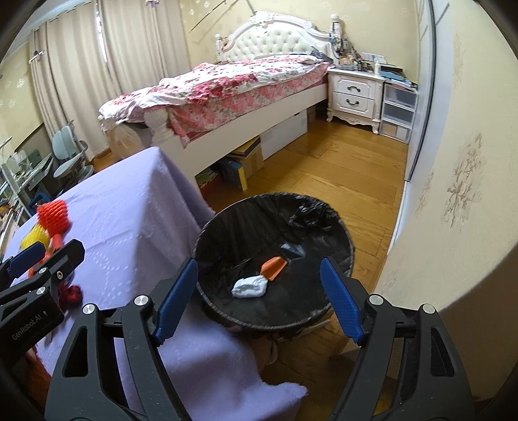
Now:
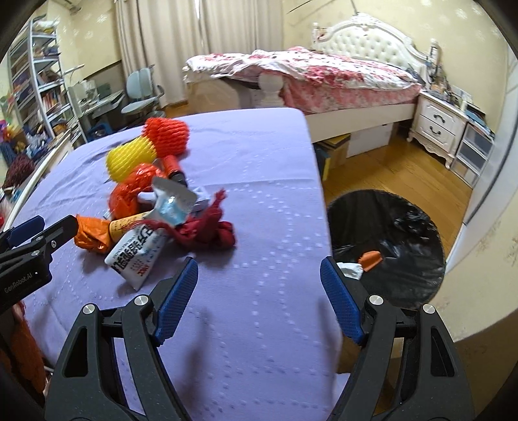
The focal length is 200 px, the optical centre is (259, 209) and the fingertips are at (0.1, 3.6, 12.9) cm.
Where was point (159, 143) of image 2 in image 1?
[48, 226]
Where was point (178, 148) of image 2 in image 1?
[62, 225]
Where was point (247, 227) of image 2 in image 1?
[88, 286]
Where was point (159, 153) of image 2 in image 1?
[50, 233]
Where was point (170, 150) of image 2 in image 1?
[57, 229]
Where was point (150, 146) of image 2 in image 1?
[43, 230]
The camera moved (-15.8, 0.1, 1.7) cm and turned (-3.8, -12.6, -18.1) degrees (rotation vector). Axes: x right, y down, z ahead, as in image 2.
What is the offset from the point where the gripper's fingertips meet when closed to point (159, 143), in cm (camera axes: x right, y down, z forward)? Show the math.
Match in image 1: (48, 226)
Lens distortion: too large to triangulate
Estimated depth ≈ 24.3 cm
Right of the camera ≈ -13.9 cm
Down from the camera ≈ -9.1 cm
From the fingertips = (right, down, depth) − fingertips = (-13.9, -9.1, 24.3) − (0.1, 3.6, 12.9) = (-14.0, -12.7, 11.4) cm
Would closing now pinch that exact spot? no
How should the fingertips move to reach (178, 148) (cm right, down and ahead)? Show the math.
Match in image 1: (62, 225)
Lens distortion: too large to triangulate
Estimated depth ≈ 26.4 cm
Right of the camera ≈ -11.9 cm
Down from the camera ≈ -8.9 cm
From the fingertips = (right, down, depth) − fingertips = (-11.9, -8.9, 26.4) − (0.1, 3.6, 12.9) = (-12.0, -12.5, 13.5) cm
Would closing now pinch that exact spot? no
